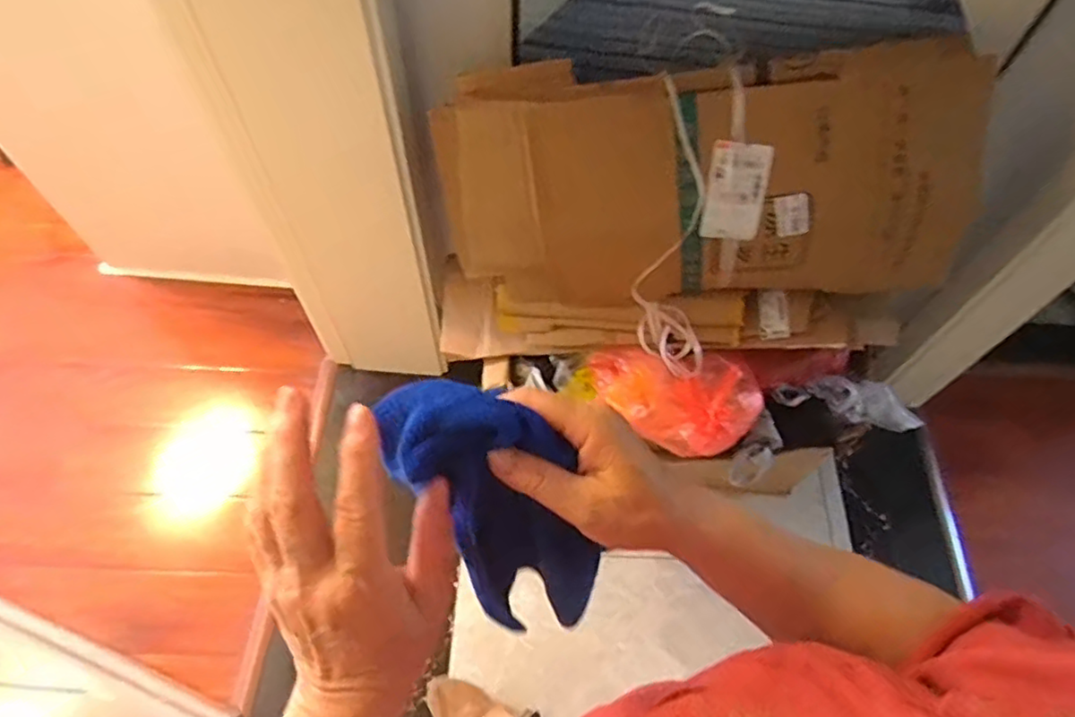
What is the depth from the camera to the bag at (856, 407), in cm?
112.1
